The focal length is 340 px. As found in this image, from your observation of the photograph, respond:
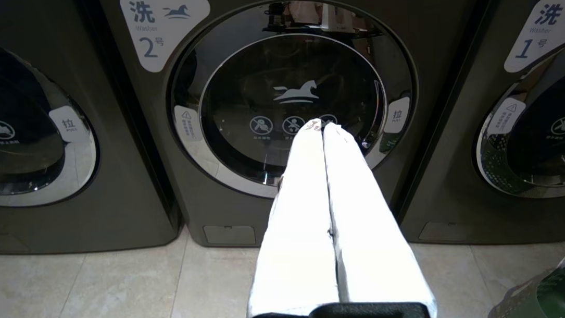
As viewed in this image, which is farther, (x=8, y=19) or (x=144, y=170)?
(x=144, y=170)

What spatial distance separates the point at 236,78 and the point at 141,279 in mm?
784

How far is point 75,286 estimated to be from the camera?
1.10 m

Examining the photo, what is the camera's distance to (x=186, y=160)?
846mm

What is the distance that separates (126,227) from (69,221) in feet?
0.52

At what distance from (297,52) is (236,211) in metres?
0.54

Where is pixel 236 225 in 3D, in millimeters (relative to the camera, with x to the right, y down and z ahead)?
(-142, 205, 1069)

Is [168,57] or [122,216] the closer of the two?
[168,57]

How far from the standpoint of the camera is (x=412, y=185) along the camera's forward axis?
1.02 meters

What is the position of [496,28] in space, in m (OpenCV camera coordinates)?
(0.398, -0.244, 0.623)

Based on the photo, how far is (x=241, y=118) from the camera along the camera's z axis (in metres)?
0.77

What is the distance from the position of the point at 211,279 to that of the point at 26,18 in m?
0.84

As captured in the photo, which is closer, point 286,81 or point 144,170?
point 286,81

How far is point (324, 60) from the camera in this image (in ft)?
2.19

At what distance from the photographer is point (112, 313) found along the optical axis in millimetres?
1048

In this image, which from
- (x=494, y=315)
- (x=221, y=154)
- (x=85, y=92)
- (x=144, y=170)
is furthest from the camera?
(x=494, y=315)

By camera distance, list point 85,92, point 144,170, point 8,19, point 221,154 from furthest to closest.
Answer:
point 144,170 > point 221,154 > point 85,92 > point 8,19

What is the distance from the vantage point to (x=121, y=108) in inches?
30.29

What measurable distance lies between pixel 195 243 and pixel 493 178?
0.95 m

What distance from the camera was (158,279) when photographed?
111.6cm

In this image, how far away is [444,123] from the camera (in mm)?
817

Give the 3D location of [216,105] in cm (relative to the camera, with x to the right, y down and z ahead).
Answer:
(-14.1, -11.5, 73.6)

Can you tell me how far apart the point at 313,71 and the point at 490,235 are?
88.6 cm
